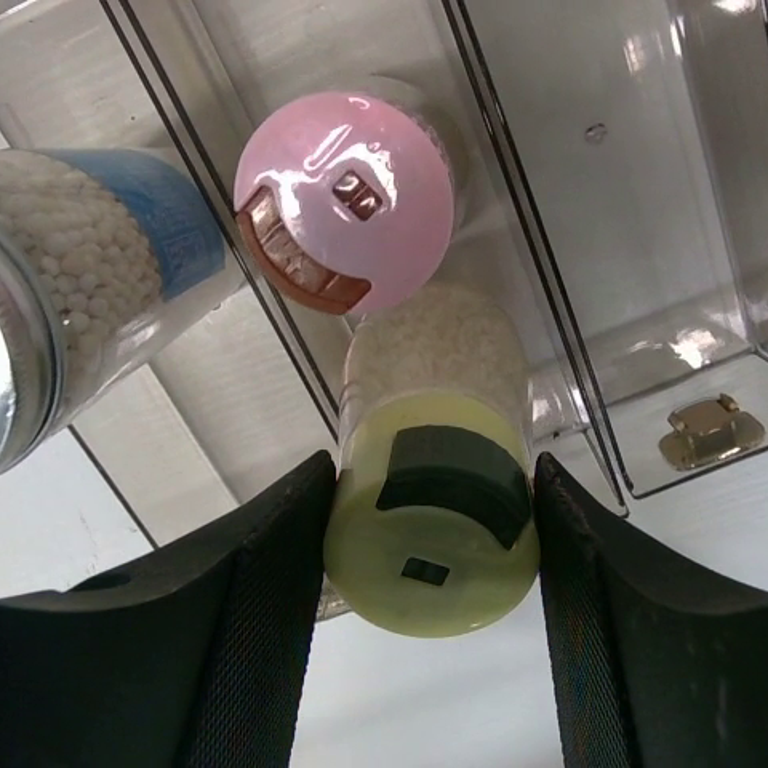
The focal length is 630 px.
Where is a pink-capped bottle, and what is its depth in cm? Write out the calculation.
Location: (346, 200)
Opposite edges: (325, 91), (382, 306)
Span in pixels = sqrt((382 - 325)^2 + (306 - 91)^2) = 222 px
Actual span ≈ 4.4 cm
Distance = focal length * actual span / span in pixels = 630 * 4.4 / 222 = 12.5 cm
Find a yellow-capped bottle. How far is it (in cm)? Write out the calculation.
Location: (426, 560)
Opposite edges: (341, 460), (530, 460)
Span in pixels = 530 - 341 = 189 px
Actual span ≈ 4.3 cm
Distance = focal length * actual span / span in pixels = 630 * 4.3 / 189 = 14.3 cm
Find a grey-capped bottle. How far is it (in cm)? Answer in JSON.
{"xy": [42, 304], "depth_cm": 10.4}
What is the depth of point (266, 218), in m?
0.131
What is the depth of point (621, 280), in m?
0.254
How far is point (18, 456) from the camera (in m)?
0.111
